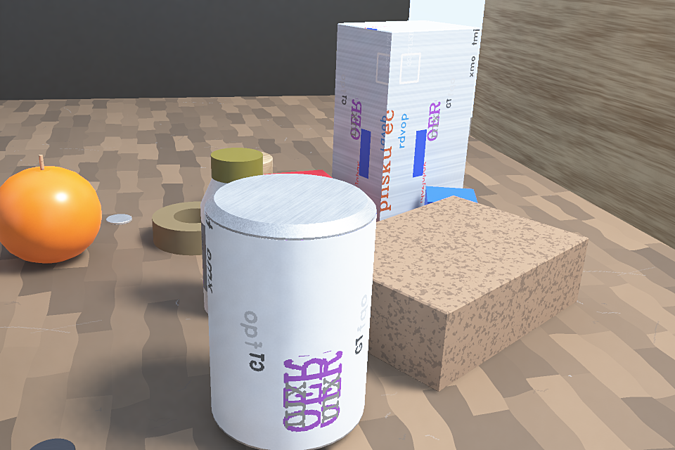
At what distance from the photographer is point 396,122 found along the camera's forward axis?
1.679ft

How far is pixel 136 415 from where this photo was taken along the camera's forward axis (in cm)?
32.6

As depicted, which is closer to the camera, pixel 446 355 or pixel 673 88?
pixel 446 355

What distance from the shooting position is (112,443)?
30.7 cm

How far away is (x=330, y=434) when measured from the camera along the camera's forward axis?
0.304m

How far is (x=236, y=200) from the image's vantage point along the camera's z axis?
0.287 m

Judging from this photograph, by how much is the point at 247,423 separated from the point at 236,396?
1.3cm

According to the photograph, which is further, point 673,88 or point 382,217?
point 673,88

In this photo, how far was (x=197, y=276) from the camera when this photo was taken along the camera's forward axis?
0.467 m

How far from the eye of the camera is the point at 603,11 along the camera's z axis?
0.838 metres

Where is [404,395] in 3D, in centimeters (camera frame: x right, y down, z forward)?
(3.4, 8.7, 34.9)

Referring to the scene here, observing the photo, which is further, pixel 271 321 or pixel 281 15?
pixel 281 15

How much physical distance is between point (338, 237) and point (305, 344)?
0.048 m

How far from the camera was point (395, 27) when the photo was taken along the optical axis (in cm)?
51.4

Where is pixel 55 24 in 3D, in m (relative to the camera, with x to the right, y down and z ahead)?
(-0.388, -0.276, 0.944)

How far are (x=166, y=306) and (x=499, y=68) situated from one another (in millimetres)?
813

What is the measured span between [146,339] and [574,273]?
0.874 ft
